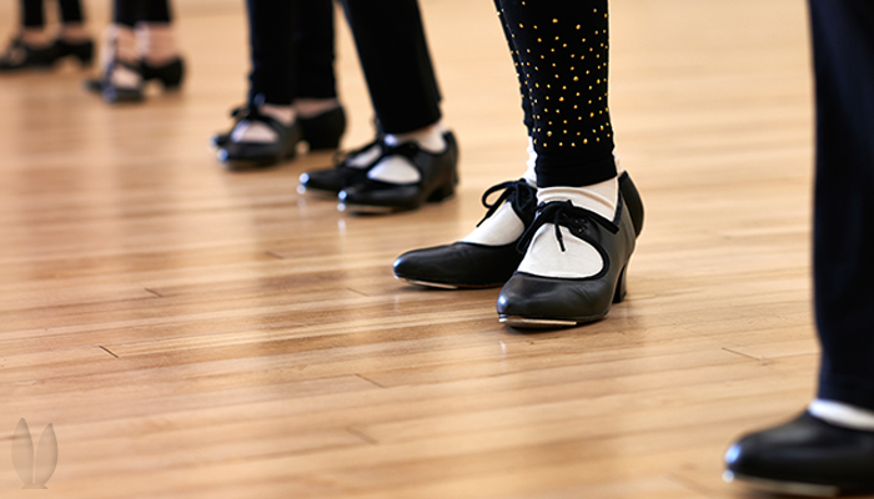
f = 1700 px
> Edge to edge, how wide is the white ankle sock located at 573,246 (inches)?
About 3.1 inches.
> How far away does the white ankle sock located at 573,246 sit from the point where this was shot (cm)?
It's 144.9 centimetres away.
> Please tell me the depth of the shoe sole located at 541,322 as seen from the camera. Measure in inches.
Close to 55.1 inches.
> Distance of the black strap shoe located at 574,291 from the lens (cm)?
About 141.1 centimetres.
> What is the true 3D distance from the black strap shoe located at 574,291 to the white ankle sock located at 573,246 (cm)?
5.3 centimetres or so.
